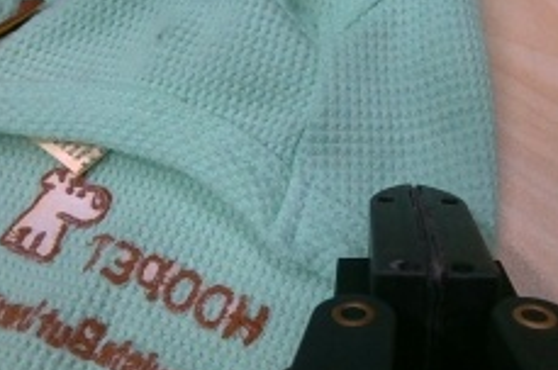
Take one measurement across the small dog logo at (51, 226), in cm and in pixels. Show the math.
Actual size ≈ 2.1 cm
Edge pixels: (31, 256), (84, 182)
Apparent size = sqrt((84 - 31)^2 + (256 - 182)^2) = 91 px
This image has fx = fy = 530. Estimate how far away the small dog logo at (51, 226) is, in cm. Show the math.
Distance = focal length * actual size / apparent size = 530 * 2.1 / 91 = 12.2 cm
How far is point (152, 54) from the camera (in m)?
0.140
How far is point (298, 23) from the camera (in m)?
0.137
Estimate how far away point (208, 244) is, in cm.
12.1
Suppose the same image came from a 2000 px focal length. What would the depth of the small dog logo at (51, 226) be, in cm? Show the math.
Distance = focal length * actual size / apparent size = 2000 * 2.1 / 91 = 46.2 cm
